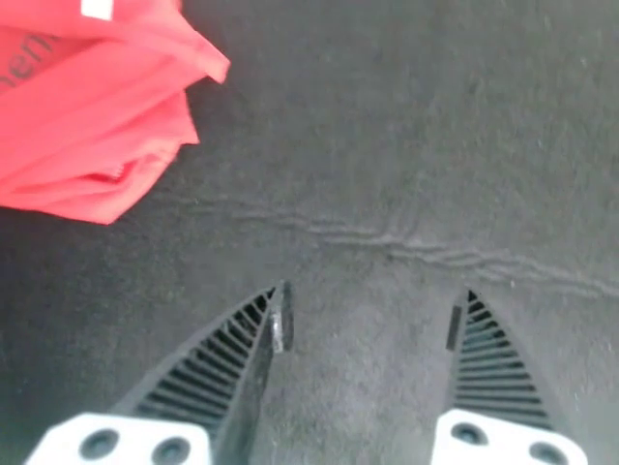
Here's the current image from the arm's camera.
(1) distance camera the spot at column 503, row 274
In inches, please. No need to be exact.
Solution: The depth is 12 inches.
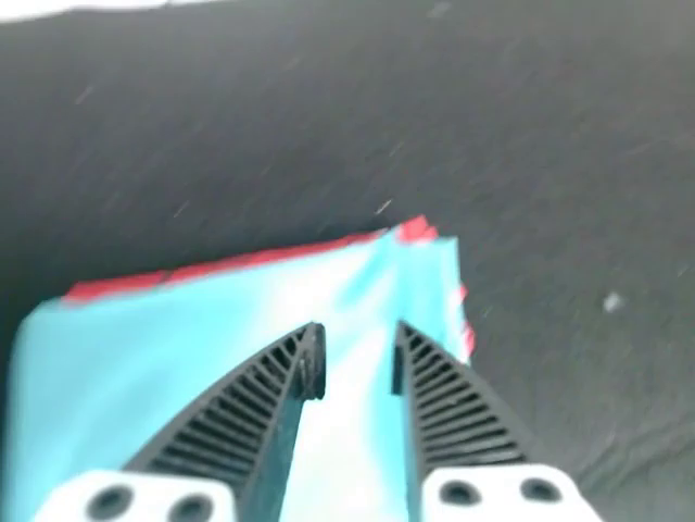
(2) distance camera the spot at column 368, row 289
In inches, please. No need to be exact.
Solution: The depth is 8 inches.
